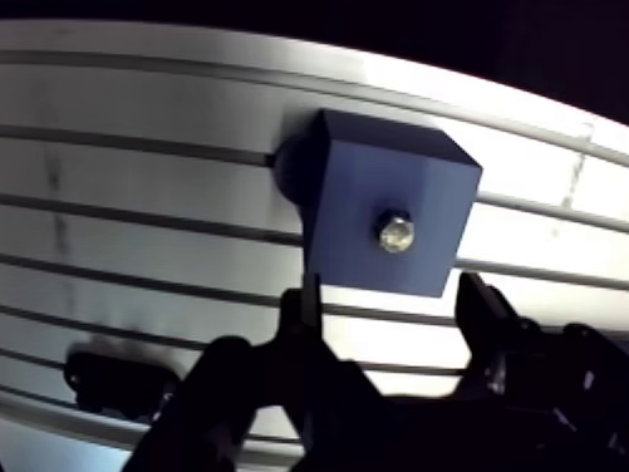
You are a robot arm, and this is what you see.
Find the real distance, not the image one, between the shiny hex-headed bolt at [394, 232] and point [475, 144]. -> ~102 millimetres
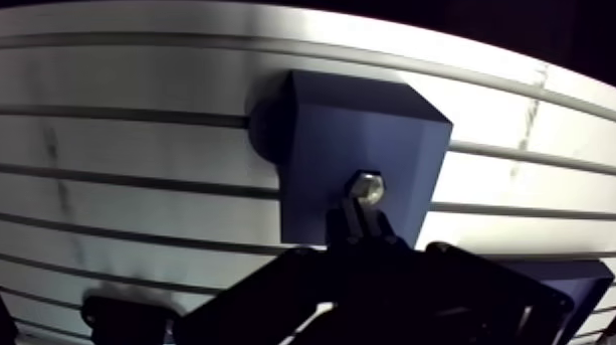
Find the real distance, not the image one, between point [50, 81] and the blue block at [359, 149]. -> ~203 millimetres
